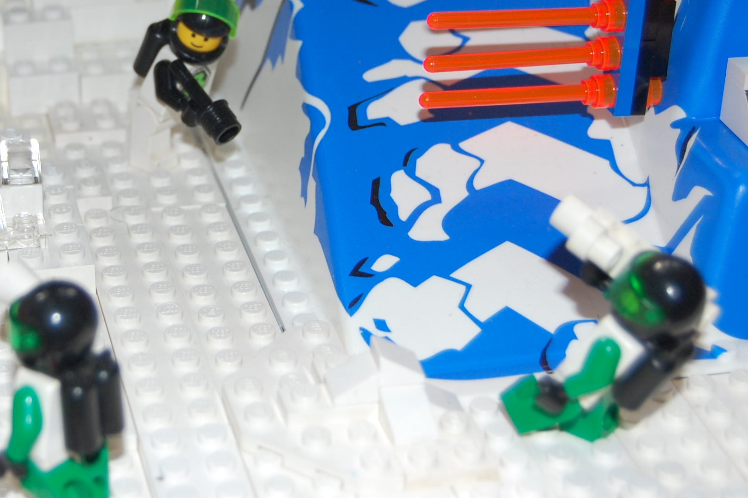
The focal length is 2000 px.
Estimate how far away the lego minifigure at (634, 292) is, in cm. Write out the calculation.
Opposite edges: (586, 204), (523, 433)
Physical size ≈ 4.0 cm
Apparent size = √((586 − 523)² + (433 − 204)²) = 238 px
Distance = focal length × physical size / apparent size = 2000 × 4.0 / 238 = 33.6 cm
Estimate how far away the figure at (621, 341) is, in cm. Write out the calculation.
Opposite edges: (587, 205), (524, 433)
Physical size ≈ 3.9 cm
Apparent size = √((587 − 524)² + (433 − 205)²) = 237 px
Distance = focal length × physical size / apparent size = 2000 × 3.9 / 237 = 32.9 cm
